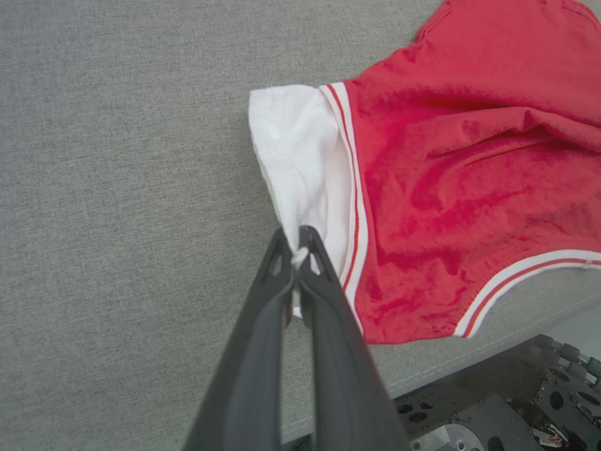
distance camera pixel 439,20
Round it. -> The depth is 24 centimeters.
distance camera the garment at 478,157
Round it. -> The depth is 22 centimeters.
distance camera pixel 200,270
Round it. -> The depth is 18 centimeters.
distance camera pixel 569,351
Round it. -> The depth is 44 centimeters.
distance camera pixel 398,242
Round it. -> The depth is 20 centimeters.
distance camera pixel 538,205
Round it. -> The depth is 22 centimeters.
